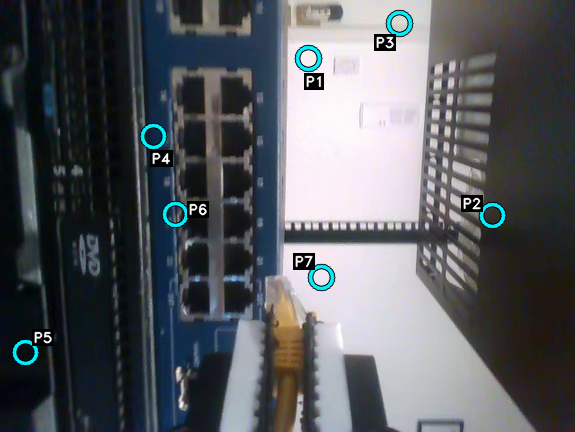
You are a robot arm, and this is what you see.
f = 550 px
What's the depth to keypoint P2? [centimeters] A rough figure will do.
40 cm
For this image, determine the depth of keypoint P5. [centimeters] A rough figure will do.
18 cm
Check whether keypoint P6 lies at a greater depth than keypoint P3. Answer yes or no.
no
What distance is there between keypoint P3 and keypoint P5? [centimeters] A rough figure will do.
399 cm
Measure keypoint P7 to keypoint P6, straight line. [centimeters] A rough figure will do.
379 cm
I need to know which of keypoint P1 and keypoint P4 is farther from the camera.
keypoint P1
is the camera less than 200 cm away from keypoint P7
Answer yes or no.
no
